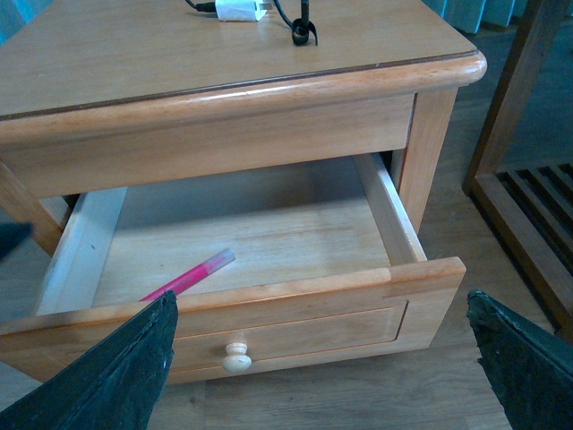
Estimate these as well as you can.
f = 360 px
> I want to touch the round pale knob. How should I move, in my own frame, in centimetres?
Relative to the jaws and in their own frame, the round pale knob is 5.0 cm to the left, 17.5 cm down and 12.1 cm forward.
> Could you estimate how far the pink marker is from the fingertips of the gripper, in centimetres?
The pink marker sits 31.9 cm from the gripper's fingertips.
